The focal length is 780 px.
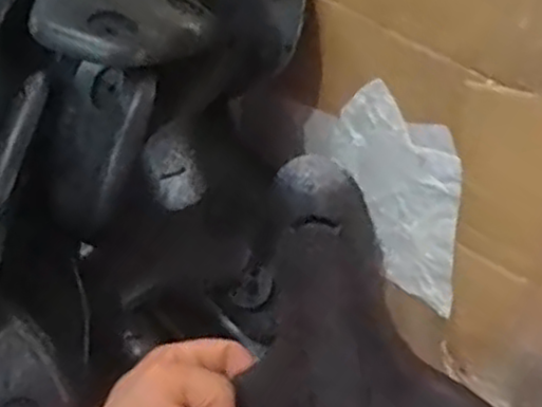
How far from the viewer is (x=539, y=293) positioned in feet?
1.851

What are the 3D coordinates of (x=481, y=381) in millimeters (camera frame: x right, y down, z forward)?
(169, 143, 651)

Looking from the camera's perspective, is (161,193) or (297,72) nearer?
(161,193)

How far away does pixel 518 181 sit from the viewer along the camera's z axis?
55.4 centimetres

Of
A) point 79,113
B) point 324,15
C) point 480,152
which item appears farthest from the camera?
point 324,15

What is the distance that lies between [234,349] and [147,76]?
0.246 m

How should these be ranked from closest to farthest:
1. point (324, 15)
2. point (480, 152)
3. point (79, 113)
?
1. point (480, 152)
2. point (79, 113)
3. point (324, 15)

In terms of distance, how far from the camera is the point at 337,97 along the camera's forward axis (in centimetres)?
75.1

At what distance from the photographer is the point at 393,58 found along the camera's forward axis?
2.174 feet

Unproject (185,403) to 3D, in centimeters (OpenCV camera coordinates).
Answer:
(-4.4, 10.2, 40.4)

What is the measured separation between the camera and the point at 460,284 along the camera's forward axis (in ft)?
2.069

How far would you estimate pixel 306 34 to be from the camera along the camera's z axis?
737 mm

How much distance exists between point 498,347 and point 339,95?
274 mm

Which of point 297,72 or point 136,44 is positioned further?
point 297,72

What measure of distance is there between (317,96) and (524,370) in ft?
1.044

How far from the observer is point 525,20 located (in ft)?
1.850

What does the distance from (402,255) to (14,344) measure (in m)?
0.353

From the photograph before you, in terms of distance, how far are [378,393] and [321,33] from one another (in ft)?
1.379

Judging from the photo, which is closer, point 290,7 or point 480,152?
point 480,152

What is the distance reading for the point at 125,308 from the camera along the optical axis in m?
0.696

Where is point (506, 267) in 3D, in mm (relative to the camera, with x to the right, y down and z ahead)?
(170, 46, 579)

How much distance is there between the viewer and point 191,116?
2.174ft

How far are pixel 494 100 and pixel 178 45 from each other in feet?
0.819
